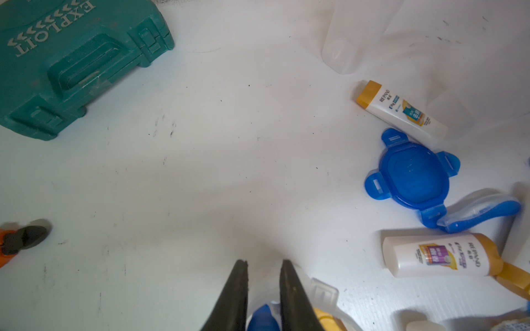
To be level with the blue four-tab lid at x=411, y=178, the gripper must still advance 0.144 m.
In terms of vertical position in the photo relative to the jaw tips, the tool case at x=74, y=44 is further up.
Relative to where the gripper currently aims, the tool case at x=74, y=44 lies 0.253 m left and 0.112 m up.
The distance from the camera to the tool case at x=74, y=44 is 0.246 m.
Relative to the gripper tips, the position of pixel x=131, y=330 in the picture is lower.
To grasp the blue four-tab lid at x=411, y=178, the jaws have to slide right.
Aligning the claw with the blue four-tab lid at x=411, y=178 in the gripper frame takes 0.192 m right and 0.035 m down.
